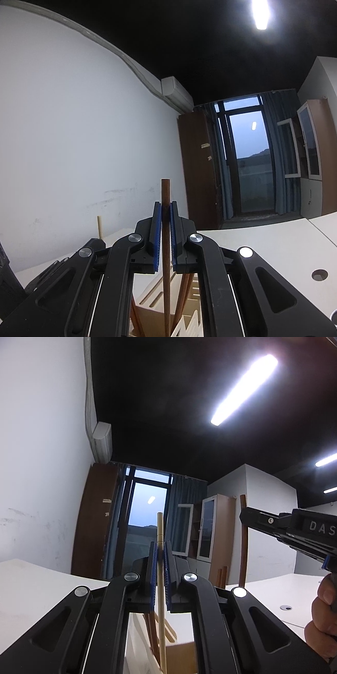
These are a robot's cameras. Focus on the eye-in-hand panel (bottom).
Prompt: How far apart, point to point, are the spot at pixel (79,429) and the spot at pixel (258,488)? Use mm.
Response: Close to 2769 mm.

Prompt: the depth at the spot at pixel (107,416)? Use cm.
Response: Estimated at 195.8 cm.

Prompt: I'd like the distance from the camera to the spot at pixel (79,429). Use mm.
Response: 1344 mm from the camera.

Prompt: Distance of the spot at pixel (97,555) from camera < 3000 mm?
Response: yes

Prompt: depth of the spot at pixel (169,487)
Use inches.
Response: Its depth is about 145.8 in.

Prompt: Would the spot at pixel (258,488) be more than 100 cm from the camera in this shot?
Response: yes

